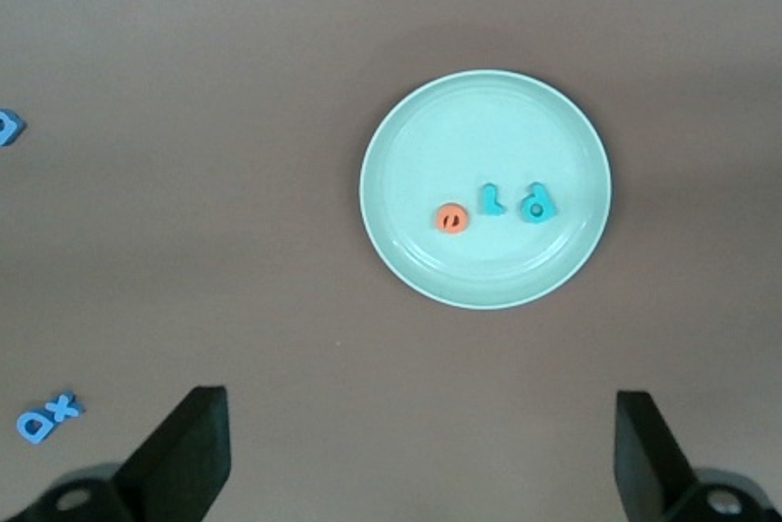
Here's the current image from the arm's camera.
Determine if the end effector, advanced 49 cm along its pointing direction, would still be short of the green plate at x=468, y=131. Return a boolean.
Answer:
False
What lateral correction lines the TCP up with the green plate at x=468, y=131?
Answer:
1.2 cm to the right, approximately.
